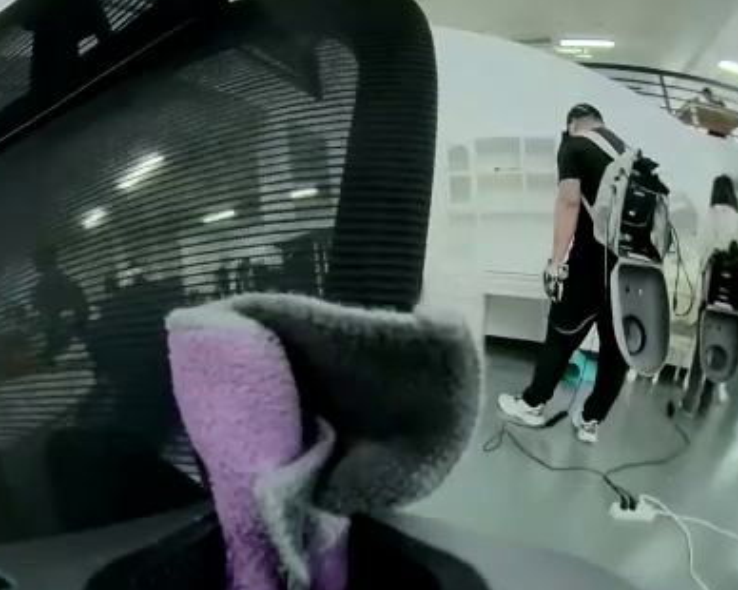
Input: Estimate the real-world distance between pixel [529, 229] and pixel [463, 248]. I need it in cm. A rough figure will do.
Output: 53
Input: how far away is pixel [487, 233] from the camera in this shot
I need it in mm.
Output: 2333
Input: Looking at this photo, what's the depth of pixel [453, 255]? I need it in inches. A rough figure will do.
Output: 96
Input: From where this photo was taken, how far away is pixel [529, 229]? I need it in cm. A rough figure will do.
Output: 221
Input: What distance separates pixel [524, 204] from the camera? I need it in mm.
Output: 2226
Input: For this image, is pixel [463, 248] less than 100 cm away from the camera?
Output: No
